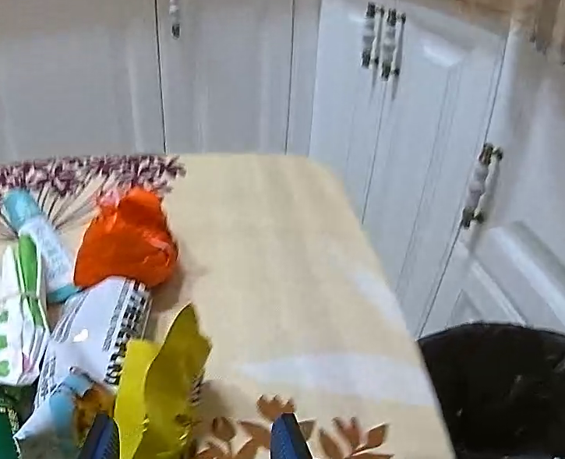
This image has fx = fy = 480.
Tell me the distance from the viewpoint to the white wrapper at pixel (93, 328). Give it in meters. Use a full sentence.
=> The distance between the lens and the white wrapper at pixel (93, 328) is 0.156 m.
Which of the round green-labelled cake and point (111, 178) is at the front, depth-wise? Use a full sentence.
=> This photo doesn't show any round green-labelled cake.
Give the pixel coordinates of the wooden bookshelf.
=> This image doesn't seem to have a wooden bookshelf in it.
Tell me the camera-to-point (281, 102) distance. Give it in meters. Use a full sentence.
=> The depth of point (281, 102) is 1.109 m.
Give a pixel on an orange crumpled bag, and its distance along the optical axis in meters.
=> (126, 241), 0.184 m
